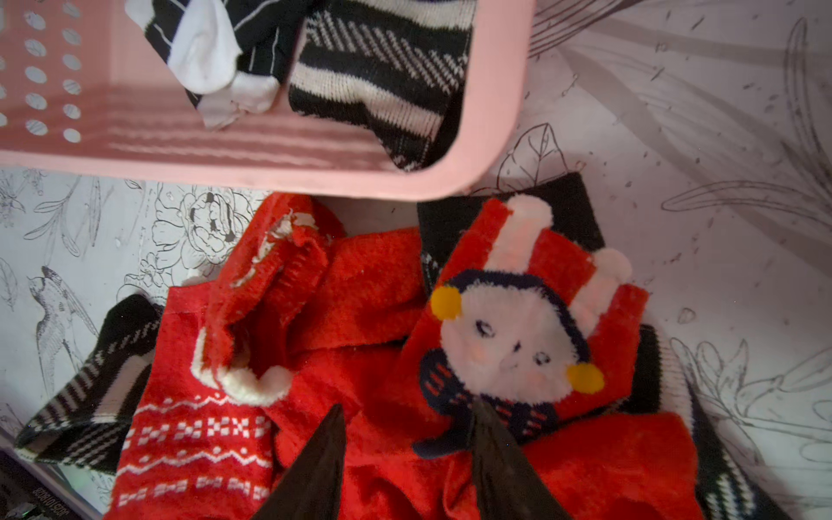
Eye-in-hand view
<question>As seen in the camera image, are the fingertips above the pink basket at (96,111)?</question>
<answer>No</answer>
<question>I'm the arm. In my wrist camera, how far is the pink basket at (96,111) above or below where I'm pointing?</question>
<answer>Up 8.1cm</answer>
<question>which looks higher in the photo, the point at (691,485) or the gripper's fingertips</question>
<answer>The gripper's fingertips</answer>
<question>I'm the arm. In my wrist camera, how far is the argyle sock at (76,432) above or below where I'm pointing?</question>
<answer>Down 6.4cm</answer>
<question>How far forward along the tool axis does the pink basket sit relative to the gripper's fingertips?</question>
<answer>16.2cm</answer>
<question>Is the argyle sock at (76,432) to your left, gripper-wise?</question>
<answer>Yes</answer>
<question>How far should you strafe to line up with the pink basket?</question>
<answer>Left 22.2cm</answer>
